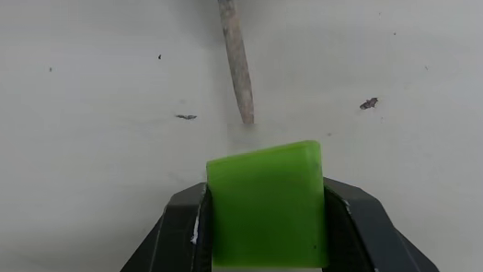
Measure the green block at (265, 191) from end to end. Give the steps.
Actual size ≈ 2.7 cm
Edges: (263, 149), (271, 267)
Apparent size = √((271 − 263)² + (267 − 149)²) = 118 px
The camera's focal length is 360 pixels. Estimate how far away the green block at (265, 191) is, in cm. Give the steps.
Depth = focal length × actual size / apparent size = 360 × 2.7 / 118 = 8.2 cm
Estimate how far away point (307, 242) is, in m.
0.081
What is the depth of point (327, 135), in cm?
11.1
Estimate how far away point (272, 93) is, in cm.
11.2
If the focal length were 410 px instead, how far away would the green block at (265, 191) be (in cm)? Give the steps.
Depth = focal length × actual size / apparent size = 410 × 2.7 / 118 = 9.4 cm
